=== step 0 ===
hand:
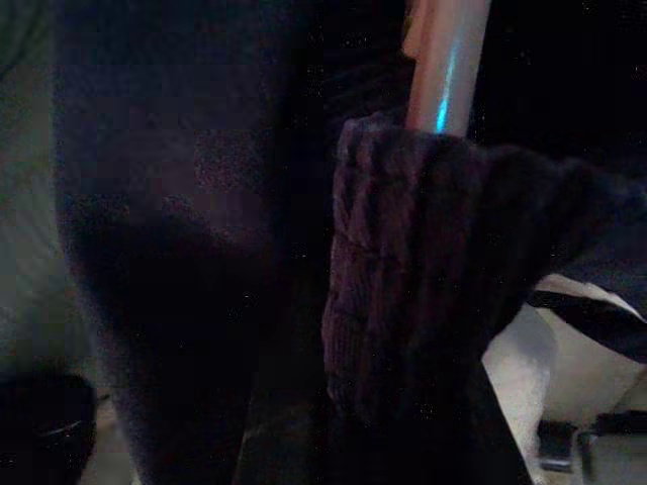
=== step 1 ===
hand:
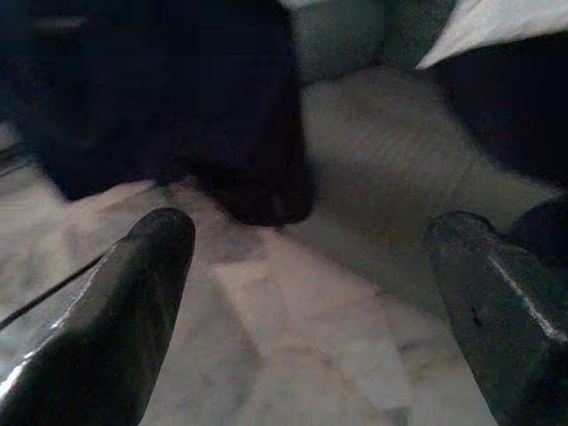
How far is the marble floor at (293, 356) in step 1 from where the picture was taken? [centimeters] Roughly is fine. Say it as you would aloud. seventy-eight centimetres
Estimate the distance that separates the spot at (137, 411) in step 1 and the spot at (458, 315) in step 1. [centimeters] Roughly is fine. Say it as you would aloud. seven centimetres
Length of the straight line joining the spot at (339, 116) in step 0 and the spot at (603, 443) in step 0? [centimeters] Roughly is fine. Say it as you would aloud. forty centimetres
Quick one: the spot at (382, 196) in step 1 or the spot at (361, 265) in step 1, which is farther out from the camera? the spot at (361, 265) in step 1
